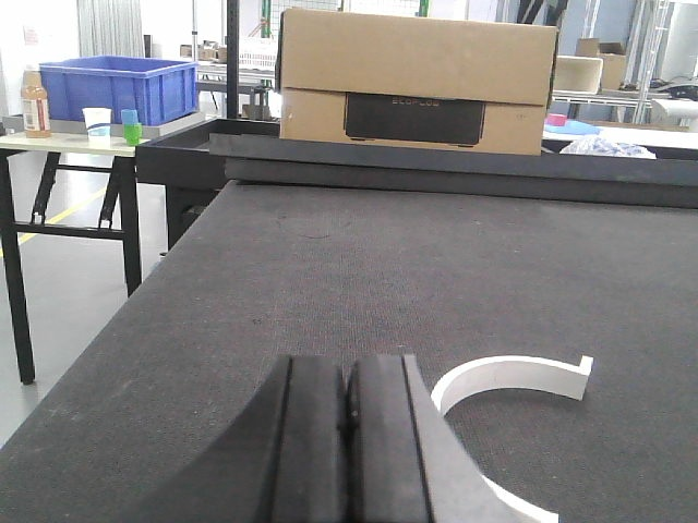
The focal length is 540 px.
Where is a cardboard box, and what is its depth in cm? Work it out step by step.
Pixel: (364, 78)
Edge pixels: (277, 72), (549, 91)
Apparent size = sqrt((549 - 277)^2 + (91 - 72)^2) = 273 px
Real size: about 45.8 cm
Depth = focal length * real size / apparent size = 540 * 45.8 / 273 = 90.6 cm
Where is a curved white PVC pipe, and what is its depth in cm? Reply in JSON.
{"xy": [476, 376], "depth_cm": 38.2}
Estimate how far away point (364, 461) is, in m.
0.081
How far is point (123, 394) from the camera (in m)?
0.365
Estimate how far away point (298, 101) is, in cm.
90.9
